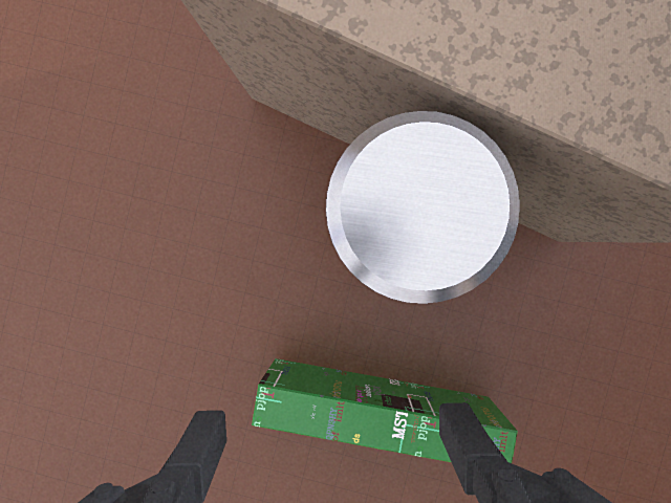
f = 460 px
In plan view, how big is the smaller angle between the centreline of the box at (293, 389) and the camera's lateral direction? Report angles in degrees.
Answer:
10
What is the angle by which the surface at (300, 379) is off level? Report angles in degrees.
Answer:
90
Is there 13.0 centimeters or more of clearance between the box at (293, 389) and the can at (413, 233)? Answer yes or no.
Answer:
no
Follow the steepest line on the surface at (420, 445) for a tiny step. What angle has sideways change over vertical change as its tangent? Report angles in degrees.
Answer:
90
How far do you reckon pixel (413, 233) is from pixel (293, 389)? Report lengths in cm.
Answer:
12.2
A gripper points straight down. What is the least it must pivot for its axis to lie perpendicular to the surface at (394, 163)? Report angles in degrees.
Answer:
0
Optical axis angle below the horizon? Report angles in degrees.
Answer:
87
